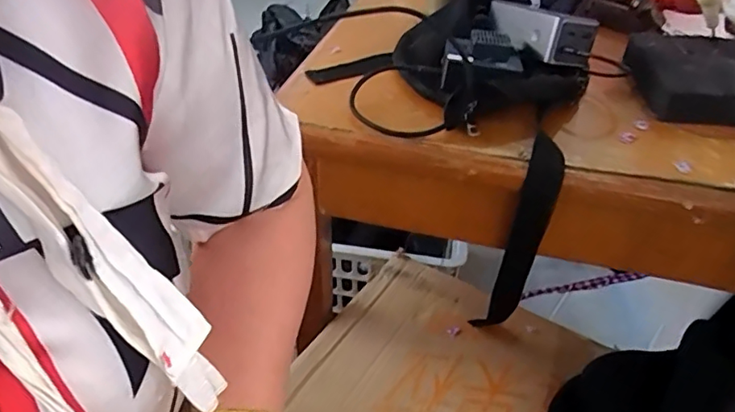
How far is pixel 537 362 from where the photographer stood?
0.657 metres

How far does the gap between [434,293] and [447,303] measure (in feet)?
0.075

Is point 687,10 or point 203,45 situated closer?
point 203,45

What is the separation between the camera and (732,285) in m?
0.512

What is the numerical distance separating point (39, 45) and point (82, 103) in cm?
2.1

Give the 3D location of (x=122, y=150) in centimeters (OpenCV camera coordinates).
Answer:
(-8.7, -2.0, 19.8)

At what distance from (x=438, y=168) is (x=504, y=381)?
0.273 meters

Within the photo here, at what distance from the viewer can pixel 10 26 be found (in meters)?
0.170

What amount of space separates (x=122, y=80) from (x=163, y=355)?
0.101m

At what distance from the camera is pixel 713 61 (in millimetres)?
579

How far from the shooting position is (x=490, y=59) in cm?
55.3

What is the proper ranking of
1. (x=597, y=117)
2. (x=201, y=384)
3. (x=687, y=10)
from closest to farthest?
(x=201, y=384)
(x=597, y=117)
(x=687, y=10)

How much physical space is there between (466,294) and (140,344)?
1.894 ft

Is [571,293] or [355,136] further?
[571,293]

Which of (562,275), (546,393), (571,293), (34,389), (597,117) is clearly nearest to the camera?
(34,389)

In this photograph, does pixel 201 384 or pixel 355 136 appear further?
pixel 355 136

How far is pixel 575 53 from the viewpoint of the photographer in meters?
0.541

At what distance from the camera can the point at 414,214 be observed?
21.50 inches

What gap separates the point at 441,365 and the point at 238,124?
1.495 feet

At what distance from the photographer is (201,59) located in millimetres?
253

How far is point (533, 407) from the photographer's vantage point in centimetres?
60.5

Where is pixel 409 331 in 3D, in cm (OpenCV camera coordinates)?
(5.4, 15.9, 70.8)

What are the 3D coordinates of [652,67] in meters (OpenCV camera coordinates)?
(0.288, -0.140, 0.565)
